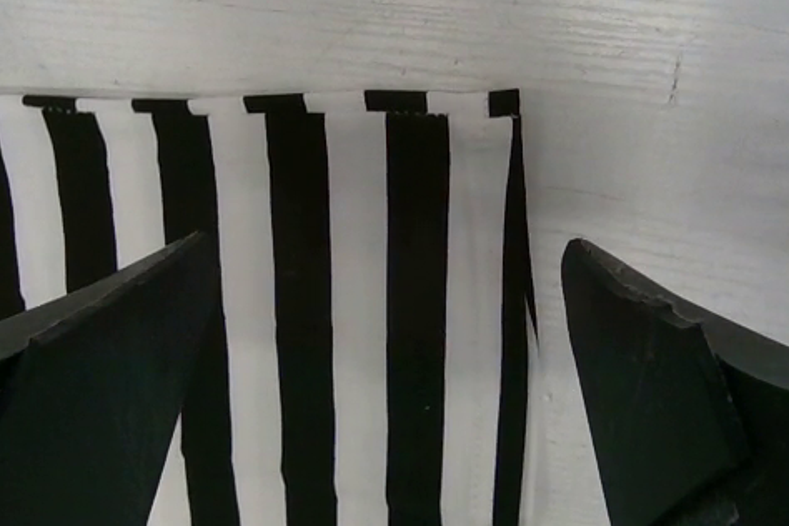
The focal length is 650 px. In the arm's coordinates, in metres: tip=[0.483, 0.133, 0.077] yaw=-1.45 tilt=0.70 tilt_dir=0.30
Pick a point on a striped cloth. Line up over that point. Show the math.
Striped cloth: pixel (352, 431)
Spot straight below the gripper: (421, 199)
Error right in the image ≈ -0.025 m
Error up in the image ≈ -0.087 m
Image right, in the arm's axes = (cos(yaw), sin(yaw)) = (cos(-1.45), sin(-1.45)) = (0.121, -0.993)
Image up, in the arm's axes = (-sin(yaw), cos(yaw)) = (0.993, 0.121)
Move = error right × image right + error up × image up = -0.025 × (0.121, -0.993) + (-0.087) × (0.993, 0.121) = (-0.089, 0.014) m
Target = tip + move = (0.483, 0.133) + (-0.089, 0.014) = (0.394, 0.147) m
Length of the move = √((-0.089)² + 0.014²) = 0.090 m
Already lined up (within 0.02 m)? 0.090 ≥ 0.02, so no
